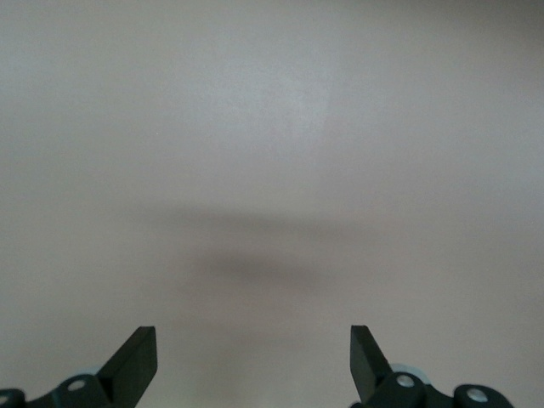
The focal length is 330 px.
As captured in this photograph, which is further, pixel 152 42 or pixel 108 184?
pixel 108 184

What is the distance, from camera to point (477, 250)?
57.5 cm

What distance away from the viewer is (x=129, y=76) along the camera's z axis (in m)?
0.516

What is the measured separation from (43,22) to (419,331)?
0.810 metres

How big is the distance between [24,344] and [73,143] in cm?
39.2

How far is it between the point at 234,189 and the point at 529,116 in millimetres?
495

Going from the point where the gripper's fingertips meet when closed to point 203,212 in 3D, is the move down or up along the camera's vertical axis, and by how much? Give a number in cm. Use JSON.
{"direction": "up", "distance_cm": 5.3}

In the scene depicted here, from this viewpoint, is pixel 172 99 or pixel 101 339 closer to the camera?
pixel 172 99

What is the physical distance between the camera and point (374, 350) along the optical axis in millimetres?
125

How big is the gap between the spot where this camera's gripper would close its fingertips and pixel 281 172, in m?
0.403

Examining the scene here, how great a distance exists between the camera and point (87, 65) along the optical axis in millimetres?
513

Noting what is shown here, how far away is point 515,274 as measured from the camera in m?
0.583

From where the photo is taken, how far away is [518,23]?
49.9 cm

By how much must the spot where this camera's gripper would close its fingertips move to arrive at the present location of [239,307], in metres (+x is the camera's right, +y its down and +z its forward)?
(-0.054, 0.117, 0.430)

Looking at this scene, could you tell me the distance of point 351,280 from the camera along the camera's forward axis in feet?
1.922

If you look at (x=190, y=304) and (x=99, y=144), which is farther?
(x=190, y=304)

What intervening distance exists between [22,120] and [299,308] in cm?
56.3

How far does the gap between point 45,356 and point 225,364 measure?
339 millimetres

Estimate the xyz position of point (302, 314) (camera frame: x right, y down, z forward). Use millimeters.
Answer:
(50, 195, 597)

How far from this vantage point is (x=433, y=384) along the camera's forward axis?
62.2cm

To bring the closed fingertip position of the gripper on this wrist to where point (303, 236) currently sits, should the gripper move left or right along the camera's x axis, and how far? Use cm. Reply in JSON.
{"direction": "right", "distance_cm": 5.9}

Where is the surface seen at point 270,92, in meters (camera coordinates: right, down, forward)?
(-0.006, -0.183, 0.521)

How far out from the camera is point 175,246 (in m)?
0.573

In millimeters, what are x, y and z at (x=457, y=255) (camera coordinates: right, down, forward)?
(322, 84, 576)

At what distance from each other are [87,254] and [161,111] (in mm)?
283

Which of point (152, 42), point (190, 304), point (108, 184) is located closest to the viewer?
point (152, 42)

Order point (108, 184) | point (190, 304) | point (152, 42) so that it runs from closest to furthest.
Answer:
1. point (152, 42)
2. point (108, 184)
3. point (190, 304)
